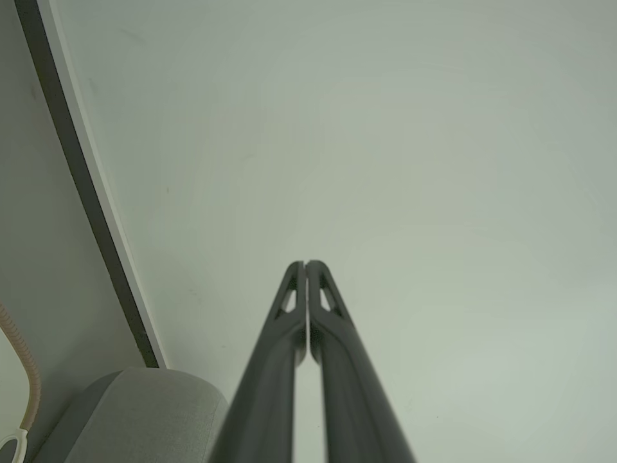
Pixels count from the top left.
| the point at (x=392, y=237) range from camera | 710 millimetres |
| viewer distance to the point at (x=425, y=171) | 635 millimetres |
| the point at (x=461, y=444) range from camera | 1100 millimetres |
| camera proximity the point at (x=491, y=253) vs the point at (x=365, y=24) | The point at (x=365, y=24) |
